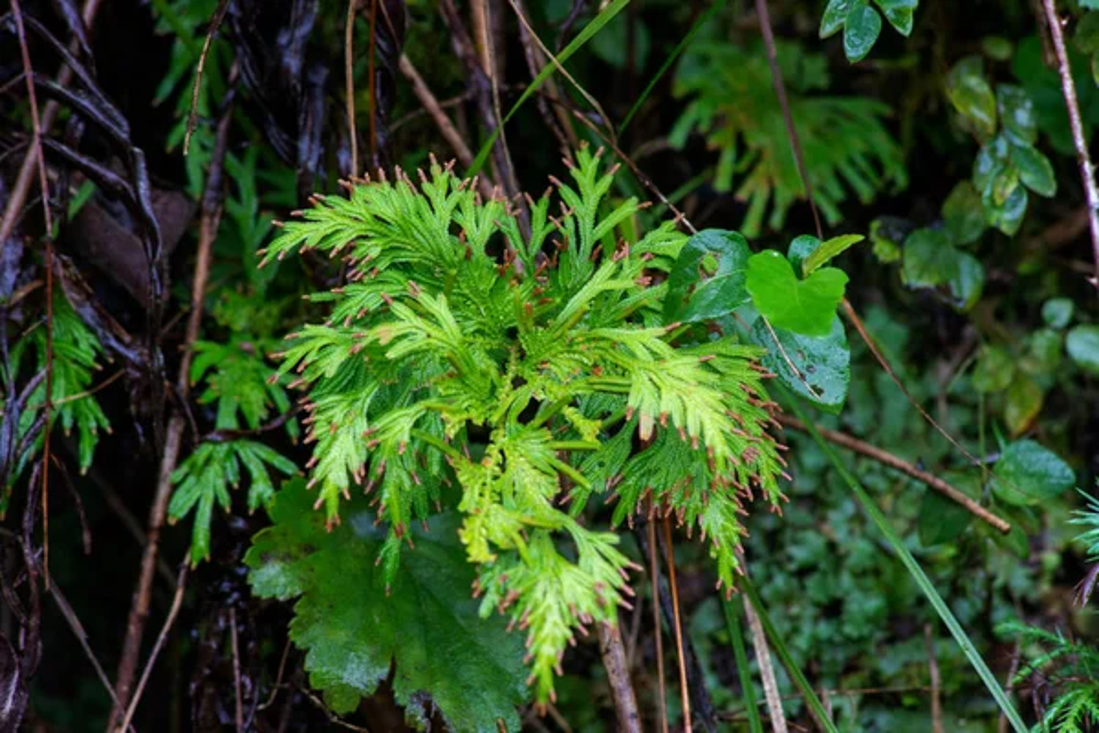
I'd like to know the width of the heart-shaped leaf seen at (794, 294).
The heart-shaped leaf seen at (794, 294) measures 2.7 centimeters across.

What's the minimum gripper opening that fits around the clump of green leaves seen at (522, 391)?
The width across the clump of green leaves seen at (522, 391) works out to 16.4 centimeters.

